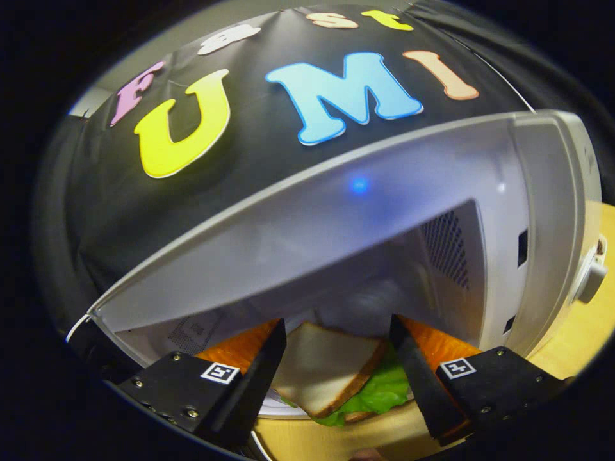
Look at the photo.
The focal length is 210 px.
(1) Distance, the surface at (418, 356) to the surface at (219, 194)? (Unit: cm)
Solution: 46.8 cm
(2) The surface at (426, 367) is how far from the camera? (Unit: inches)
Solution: 2.5 in
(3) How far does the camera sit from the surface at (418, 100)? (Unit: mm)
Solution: 376 mm
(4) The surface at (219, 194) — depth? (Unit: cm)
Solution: 42.9 cm
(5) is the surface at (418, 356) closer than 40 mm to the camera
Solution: no
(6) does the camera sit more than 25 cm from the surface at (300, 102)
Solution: yes
